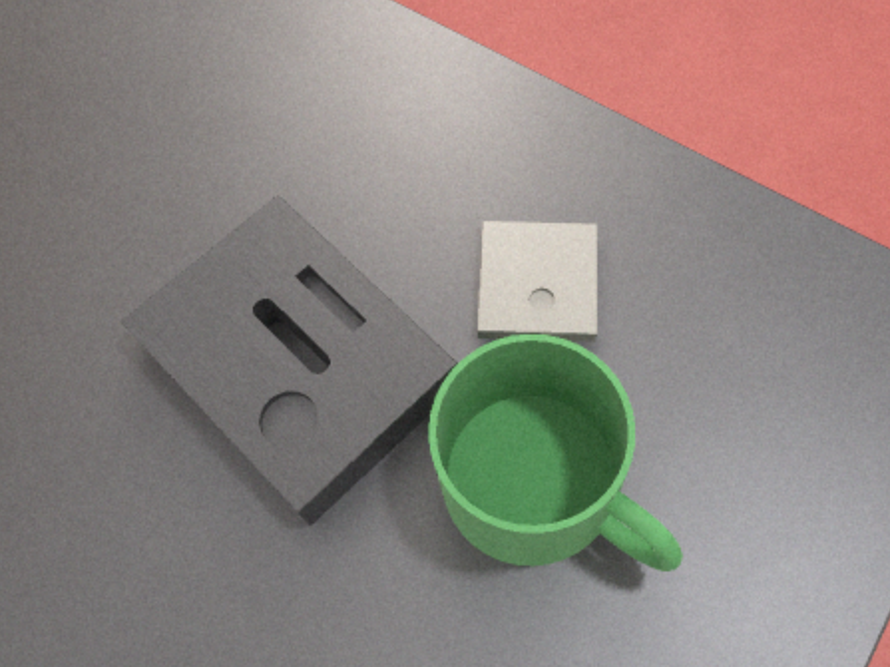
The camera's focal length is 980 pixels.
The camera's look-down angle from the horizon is 67 degrees.
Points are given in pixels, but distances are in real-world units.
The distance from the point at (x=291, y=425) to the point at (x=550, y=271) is 15.0 cm.
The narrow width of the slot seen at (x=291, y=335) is 1.1 cm.
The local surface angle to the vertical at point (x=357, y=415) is 90 degrees.
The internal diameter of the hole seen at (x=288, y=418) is 2.7 cm.
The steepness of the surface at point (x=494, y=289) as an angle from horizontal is 0 degrees.
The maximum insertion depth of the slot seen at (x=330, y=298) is 1.0 cm.
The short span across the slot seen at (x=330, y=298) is 0.9 cm.
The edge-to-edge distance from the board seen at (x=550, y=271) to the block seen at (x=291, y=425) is 2.3 cm.
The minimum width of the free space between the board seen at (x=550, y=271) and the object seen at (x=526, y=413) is 2.8 cm.
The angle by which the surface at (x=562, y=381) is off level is 90 degrees.
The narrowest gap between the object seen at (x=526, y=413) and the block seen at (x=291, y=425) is 1.5 cm.
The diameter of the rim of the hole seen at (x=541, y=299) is 1.3 cm.
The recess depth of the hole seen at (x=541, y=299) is 0.3 cm.
